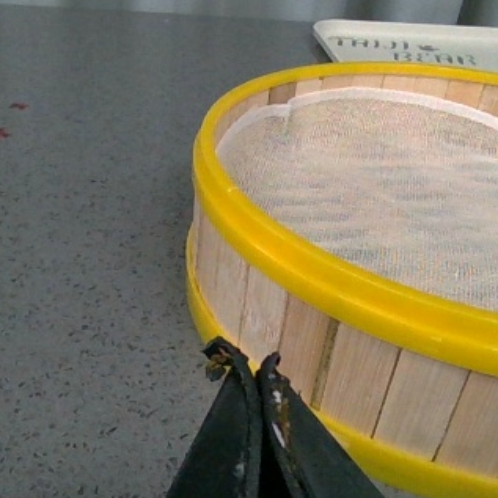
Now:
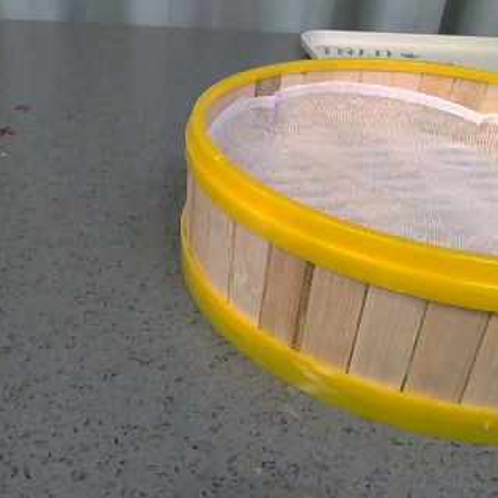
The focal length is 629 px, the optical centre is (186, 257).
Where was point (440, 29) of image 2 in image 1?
[460, 13]
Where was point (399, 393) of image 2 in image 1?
[431, 464]
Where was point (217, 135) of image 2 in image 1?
[227, 150]
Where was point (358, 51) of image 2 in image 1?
[374, 42]
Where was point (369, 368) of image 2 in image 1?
[398, 435]
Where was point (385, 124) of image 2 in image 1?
[408, 134]
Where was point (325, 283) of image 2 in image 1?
[352, 342]
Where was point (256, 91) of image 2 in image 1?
[270, 99]
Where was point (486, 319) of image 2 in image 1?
out of view
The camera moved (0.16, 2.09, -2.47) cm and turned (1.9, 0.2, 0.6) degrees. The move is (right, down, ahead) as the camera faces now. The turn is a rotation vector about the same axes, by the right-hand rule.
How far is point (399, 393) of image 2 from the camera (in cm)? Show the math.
Match in image 1: (431, 464)
Lens distortion: small
With the camera's turn undone = (431, 464) rotated by (-1.9, -0.2, -0.6) degrees = (434, 484)
Parallax in y = 484 − 393 = 91 px
Pixels from centre = 484 − 257 = 227 px
Depth = (focal length × move down − pixels from centre × move ahead) ÷ parallax = (629 × 2.09 − 227 × (-2.47)) ÷ 91 = (1314.61 − (-560.69)) ÷ 91 = 1875.3 ÷ 91 = 20.6 cm
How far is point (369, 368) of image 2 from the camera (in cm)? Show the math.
Match in image 1: (398, 435)
Lens distortion: small
With the camera's turn undone = (398, 435) rotated by (-1.9, -0.2, -0.6) degrees = (400, 455)
Parallax in y = 455 − 368 = 87 px
Pixels from centre = 455 − 257 = 198 px
Depth = (focal length × move down − pixels from centre × move ahead) ÷ parallax = (629 × 2.09 − 198 × (-2.47)) ÷ 87 = (1314.61 − (-489.06)) ÷ 87 = 1803.67 ÷ 87 = 20.7 cm
